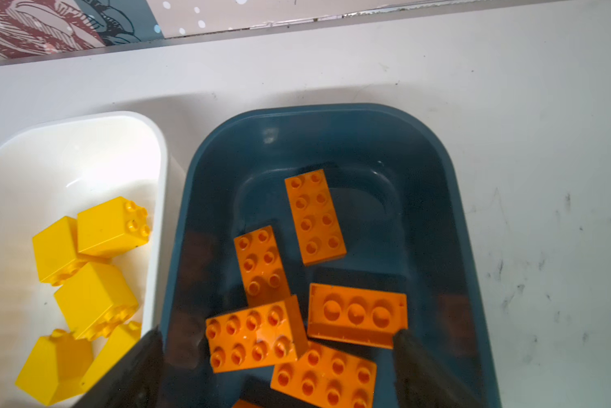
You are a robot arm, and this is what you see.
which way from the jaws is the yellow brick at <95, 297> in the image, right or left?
Left

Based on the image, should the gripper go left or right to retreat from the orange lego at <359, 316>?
Left

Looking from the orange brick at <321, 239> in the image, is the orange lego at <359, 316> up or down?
Down

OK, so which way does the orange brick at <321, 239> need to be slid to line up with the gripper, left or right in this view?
Left

